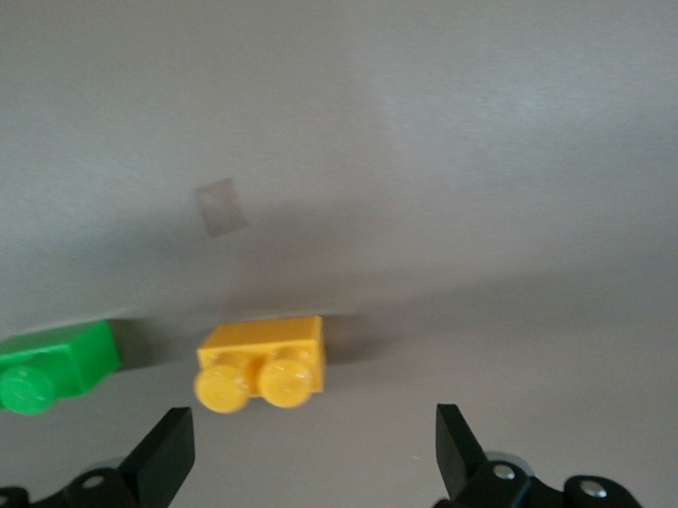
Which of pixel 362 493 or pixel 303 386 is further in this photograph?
pixel 362 493

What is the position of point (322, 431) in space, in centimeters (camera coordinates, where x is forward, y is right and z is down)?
(26.7, -1.3, 11.3)

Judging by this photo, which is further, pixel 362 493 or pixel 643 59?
pixel 362 493

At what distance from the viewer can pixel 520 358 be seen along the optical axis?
0.256 metres

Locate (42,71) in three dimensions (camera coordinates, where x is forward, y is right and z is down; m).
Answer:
(0.221, -0.162, -0.102)

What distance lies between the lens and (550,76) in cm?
22.2

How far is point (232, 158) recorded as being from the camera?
0.231 meters

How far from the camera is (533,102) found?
0.225 meters

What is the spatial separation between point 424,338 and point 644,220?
0.479 ft

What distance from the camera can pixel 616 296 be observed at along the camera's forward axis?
0.814 feet

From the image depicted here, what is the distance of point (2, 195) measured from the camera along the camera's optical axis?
23.5 cm

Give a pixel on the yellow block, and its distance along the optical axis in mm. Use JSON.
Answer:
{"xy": [264, 365], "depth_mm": 211}

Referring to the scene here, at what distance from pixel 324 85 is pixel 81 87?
134 mm

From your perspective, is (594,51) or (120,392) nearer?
(594,51)

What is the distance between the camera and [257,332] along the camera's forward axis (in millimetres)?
234

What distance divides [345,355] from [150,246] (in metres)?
0.134

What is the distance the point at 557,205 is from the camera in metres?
0.237

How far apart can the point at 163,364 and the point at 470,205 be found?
0.212 meters
